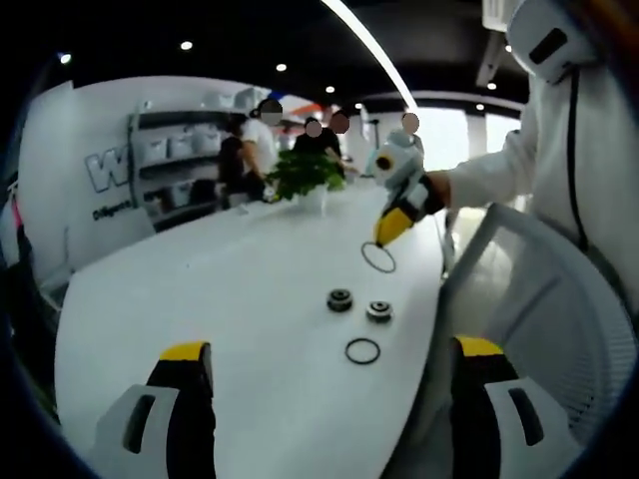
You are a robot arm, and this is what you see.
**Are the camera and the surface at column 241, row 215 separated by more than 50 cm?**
yep

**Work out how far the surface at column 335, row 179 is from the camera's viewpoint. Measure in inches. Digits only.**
37.6

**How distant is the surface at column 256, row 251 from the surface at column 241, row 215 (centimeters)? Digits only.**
54.9

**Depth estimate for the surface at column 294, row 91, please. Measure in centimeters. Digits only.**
322.2

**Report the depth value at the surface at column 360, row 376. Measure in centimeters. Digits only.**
21.2

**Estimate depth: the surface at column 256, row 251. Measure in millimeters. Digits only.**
576

